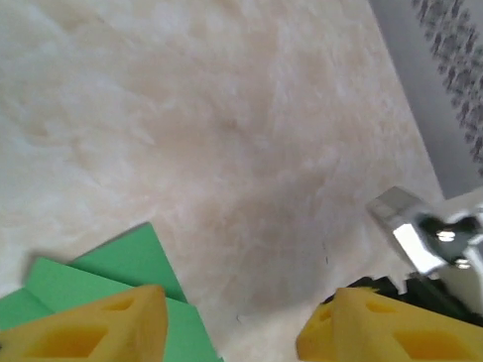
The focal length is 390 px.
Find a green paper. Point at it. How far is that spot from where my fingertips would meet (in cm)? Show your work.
Where the fingertips would meet: at (249, 306), depth ≈ 9.4 cm
Green paper: at (132, 259), depth ≈ 24.0 cm
Ahead = object depth − fingertip depth = 24.0 − 9.4 = 14.6 cm
Right of the fingertips ≈ -7.1 cm
Down from the fingertips ≈ 2.5 cm
Total distance = √(ahead² + right² + down²) = √(14.6² + (-7.1)² + 2.5²) = 16.4 cm
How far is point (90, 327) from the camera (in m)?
0.071
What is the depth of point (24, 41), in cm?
23.4
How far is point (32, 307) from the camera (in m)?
0.197
